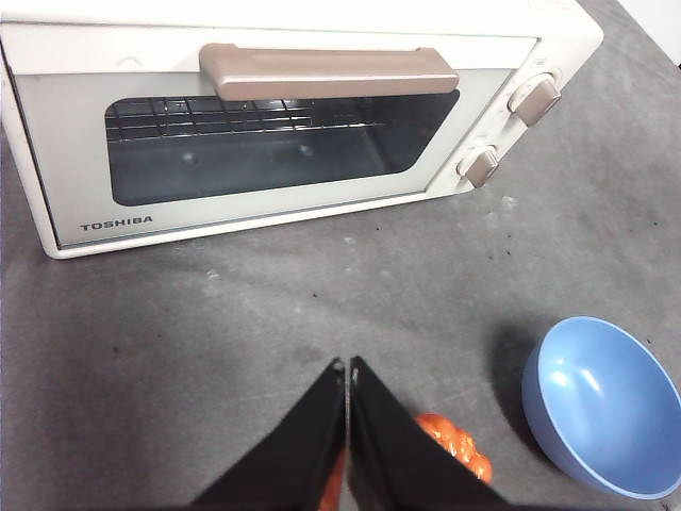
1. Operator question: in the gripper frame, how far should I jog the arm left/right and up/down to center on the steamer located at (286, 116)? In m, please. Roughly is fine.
0.06 left, 0.04 up
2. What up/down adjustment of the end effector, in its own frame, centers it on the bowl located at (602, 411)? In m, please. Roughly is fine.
0.20 down
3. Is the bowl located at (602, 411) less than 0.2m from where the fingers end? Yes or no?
no
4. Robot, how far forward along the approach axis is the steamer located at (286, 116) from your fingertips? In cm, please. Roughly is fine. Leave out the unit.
34
